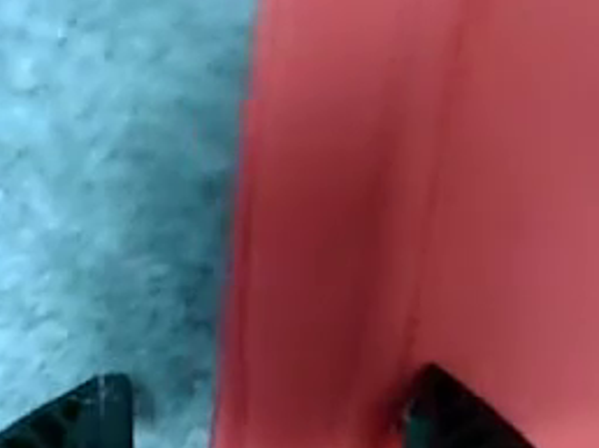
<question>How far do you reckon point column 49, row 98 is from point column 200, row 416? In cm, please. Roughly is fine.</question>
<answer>The distance is about 4 cm.</answer>
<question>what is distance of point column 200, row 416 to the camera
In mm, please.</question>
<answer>It's 126 mm away.</answer>
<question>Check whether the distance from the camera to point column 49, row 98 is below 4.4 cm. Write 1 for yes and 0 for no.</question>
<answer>0</answer>
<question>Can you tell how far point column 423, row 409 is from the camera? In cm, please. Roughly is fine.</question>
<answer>It's about 12 cm away.</answer>
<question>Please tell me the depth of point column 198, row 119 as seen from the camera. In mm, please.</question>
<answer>Somewhere near 109 mm.</answer>
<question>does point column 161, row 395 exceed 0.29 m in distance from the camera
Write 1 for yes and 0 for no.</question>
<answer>0</answer>
